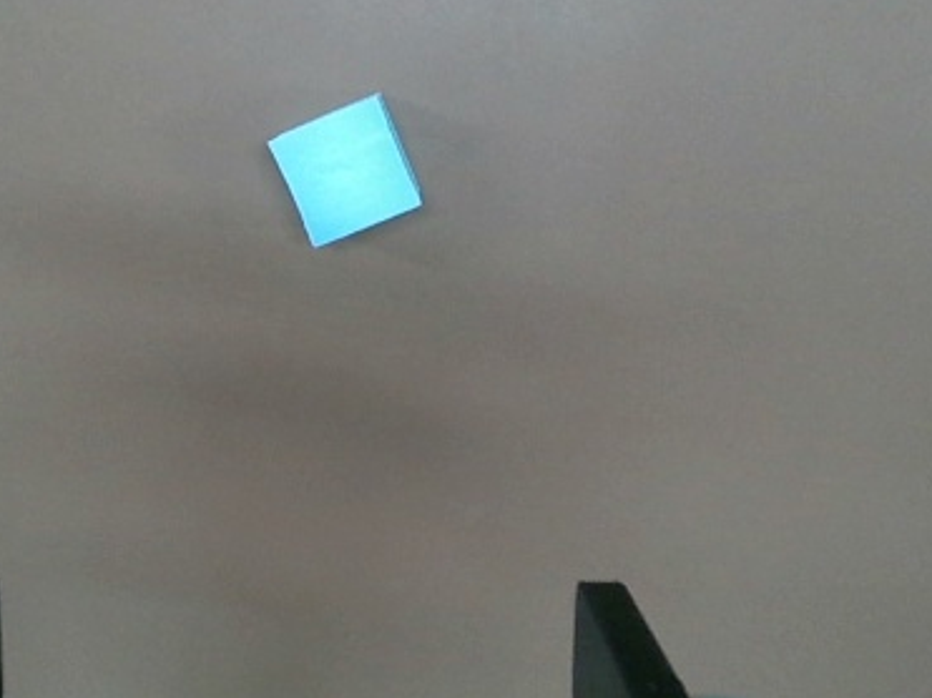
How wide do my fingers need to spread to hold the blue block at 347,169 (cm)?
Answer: ~6.2cm.
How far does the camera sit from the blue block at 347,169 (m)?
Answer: ~0.500m.
